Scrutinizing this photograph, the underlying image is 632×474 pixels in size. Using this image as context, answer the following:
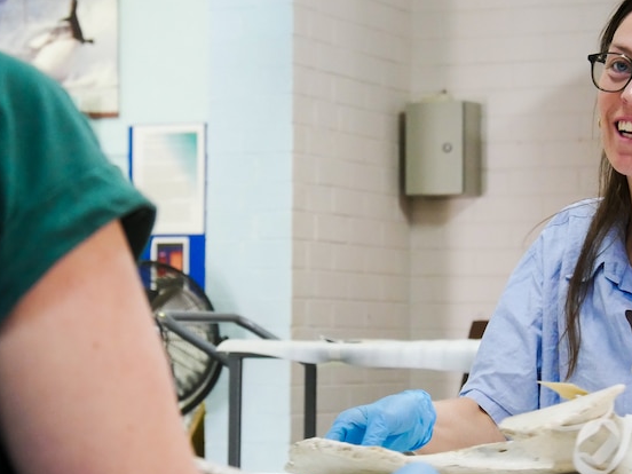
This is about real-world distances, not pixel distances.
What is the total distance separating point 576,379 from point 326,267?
2.95 meters

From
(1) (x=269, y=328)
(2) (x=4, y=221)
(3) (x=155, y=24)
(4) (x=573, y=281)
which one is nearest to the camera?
(2) (x=4, y=221)

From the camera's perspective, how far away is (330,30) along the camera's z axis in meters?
4.74

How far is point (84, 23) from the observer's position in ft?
21.6

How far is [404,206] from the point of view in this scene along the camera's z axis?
5169 mm

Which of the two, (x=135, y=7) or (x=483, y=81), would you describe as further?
(x=135, y=7)

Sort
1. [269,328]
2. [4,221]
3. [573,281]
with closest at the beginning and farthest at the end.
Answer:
[4,221] → [573,281] → [269,328]

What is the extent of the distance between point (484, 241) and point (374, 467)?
12.7ft

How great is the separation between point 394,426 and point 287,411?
3.02 meters

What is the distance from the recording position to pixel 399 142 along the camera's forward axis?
16.9 ft

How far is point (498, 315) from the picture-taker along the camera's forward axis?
73.7 inches

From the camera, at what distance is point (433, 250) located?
5.14m

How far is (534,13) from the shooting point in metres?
4.98

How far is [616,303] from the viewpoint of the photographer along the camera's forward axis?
68.6 inches

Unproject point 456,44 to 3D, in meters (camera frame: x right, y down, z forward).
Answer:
(0.62, -0.85, 5.13)

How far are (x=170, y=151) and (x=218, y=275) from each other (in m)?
1.83

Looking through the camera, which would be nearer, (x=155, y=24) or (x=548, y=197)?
(x=548, y=197)

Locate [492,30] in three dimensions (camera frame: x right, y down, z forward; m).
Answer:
(0.77, -0.90, 5.04)

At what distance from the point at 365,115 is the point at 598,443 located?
12.5 ft

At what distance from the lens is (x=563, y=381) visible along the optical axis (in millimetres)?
1773

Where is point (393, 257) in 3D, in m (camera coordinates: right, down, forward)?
(0.34, 0.09, 5.08)

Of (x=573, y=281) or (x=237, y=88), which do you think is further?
(x=237, y=88)

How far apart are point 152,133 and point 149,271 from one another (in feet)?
4.47
